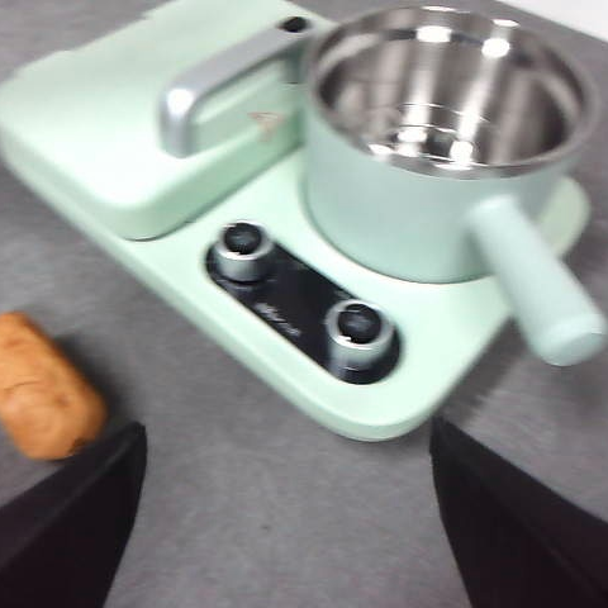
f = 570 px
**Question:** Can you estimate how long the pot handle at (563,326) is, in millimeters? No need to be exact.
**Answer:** Probably 88 millimetres.

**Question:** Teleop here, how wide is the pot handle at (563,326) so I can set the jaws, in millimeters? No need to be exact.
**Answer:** Approximately 30 millimetres.

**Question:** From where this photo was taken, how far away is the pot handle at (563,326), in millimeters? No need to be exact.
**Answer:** Maybe 242 millimetres.

